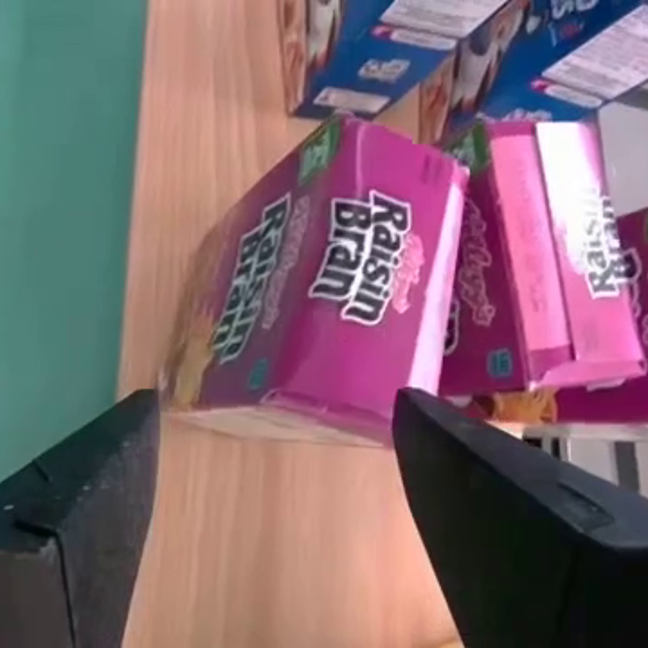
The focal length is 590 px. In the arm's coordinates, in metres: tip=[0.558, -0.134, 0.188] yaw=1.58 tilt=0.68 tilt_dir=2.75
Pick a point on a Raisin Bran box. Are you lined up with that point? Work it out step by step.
Raisin Bran box: pixel (314, 308)
Going straight down, the gripper lands at: (273, 422)
Error right in the image ≈ 0.006 m
Error up in the image ≈ 0.023 m
Image right, in the arm's axes = (cos(yaw), sin(yaw)) = (cos(1.58), sin(1.58)) = (-0.009, 1.000)
Image up, in the arm's axes = (-sin(yaw), cos(yaw)) = (-1.000, -0.009)
Move = error right × image right + error up × image up = 0.006 × (-0.009, 1.000) + 0.023 × (-1.000, -0.009) = (-0.023, 0.006) m
Goal = tip + move = (0.558, -0.134) + (-0.023, 0.006) = (0.535, -0.128) m
Length of the move = √((-0.023)² + 0.006²) = 0.024 m
Lined up (within 0.02 m)? 0.024 ≥ 0.02, so no
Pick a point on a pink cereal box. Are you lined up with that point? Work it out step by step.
Pink cereal box: pixel (540, 324)
Going straight down, the gripper lands at: (273, 422)
Error right in the image ≈ 0.069 m
Error up in the image ≈ 0.025 m
Image right, in the arm's axes = (cos(yaw), sin(yaw)) = (cos(1.58), sin(1.58)) = (-0.009, 1.000)
Image up, in the arm's axes = (-sin(yaw), cos(yaw)) = (-1.000, -0.009)
Move = error right × image right + error up × image up = 0.069 × (-0.009, 1.000) + 0.025 × (-1.000, -0.009) = (-0.026, 0.069) m
Goal = tip + move = (0.558, -0.134) + (-0.026, 0.069) = (0.532, -0.065) m
Length of the move = √((-0.026)² + 0.069²) = 0.074 m
Lined up (within 0.02 m)? 0.074 ≥ 0.02, so no
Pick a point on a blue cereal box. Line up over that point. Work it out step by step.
Blue cereal box: pixel (557, 54)
Going straight down, the gripper lands at: (273, 422)
Error right in the image ≈ 0.125 m
Error up in the image ≈ 0.141 m
Image right, in the arm's axes = (cos(yaw), sin(yaw)) = (cos(1.58), sin(1.58)) = (-0.009, 1.000)
Image up, in the arm's axes = (-sin(yaw), cos(yaw)) = (-1.000, -0.009)
Move = error right × image right + error up × image up = 0.125 × (-0.009, 1.000) + 0.141 × (-1.000, -0.009) = (-0.142, 0.124) m
Goal = tip + move = (0.558, -0.134) + (-0.142, 0.124) = (0.416, -0.010) m
Length of the move = √((-0.142)² + 0.124²) = 0.189 m
Lined up before moving (within 0.02 m)? 0.189 ≥ 0.02, so no
